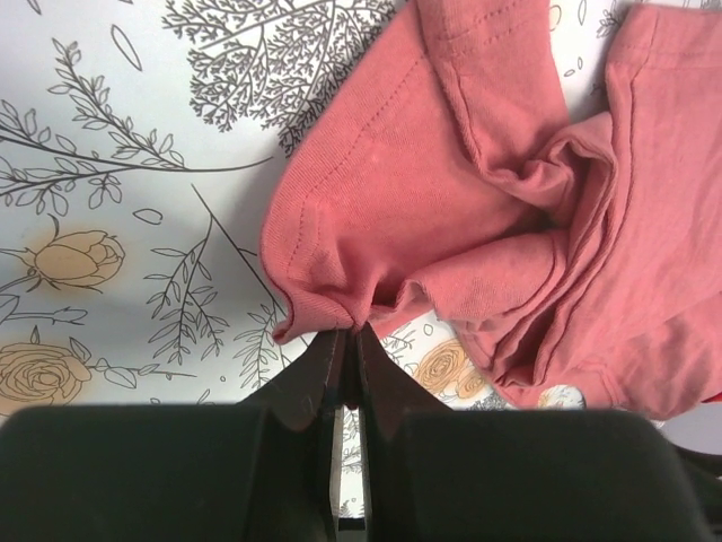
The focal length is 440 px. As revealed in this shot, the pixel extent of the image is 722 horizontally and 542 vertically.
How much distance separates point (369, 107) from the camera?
125 mm

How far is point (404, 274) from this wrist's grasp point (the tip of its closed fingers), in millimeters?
28

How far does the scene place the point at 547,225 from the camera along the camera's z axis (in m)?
0.183

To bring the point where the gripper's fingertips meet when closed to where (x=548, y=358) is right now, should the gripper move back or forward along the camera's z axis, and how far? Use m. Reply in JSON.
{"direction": "forward", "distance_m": 0.070}

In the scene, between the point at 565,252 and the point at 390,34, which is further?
the point at 565,252

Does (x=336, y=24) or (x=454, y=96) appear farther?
(x=454, y=96)

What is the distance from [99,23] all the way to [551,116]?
0.135 metres

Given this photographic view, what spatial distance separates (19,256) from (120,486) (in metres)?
0.097

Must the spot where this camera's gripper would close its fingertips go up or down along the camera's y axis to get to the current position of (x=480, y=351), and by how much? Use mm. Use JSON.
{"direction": "down", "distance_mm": 20}

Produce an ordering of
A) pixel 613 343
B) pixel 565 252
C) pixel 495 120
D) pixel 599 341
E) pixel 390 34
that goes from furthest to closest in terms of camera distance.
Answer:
pixel 613 343, pixel 599 341, pixel 565 252, pixel 495 120, pixel 390 34

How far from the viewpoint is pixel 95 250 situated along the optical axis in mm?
111

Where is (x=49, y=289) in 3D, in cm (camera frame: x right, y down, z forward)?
(-7.6, 0.4, 11.0)

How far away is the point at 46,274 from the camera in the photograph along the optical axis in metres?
0.108

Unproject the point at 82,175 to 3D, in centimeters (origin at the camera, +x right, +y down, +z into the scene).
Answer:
(-6.2, -2.3, 10.0)

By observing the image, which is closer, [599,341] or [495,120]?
[495,120]

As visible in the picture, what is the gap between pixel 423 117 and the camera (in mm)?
135

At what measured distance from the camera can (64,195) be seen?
3.96 inches

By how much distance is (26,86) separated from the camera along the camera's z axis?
3.43 inches

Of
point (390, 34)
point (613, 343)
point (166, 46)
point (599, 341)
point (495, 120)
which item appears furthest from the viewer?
point (613, 343)

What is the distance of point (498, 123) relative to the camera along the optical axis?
0.142 m

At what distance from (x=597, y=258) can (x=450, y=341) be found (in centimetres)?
7.6

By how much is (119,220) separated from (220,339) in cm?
5.2

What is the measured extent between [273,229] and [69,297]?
56 millimetres

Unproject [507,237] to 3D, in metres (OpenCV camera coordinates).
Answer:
(0.063, -0.015, 0.178)

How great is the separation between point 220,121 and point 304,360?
62mm

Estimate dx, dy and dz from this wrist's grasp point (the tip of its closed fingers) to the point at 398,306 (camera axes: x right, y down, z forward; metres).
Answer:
(0.017, -0.007, 0.001)

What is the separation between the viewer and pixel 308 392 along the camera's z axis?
0.085 metres
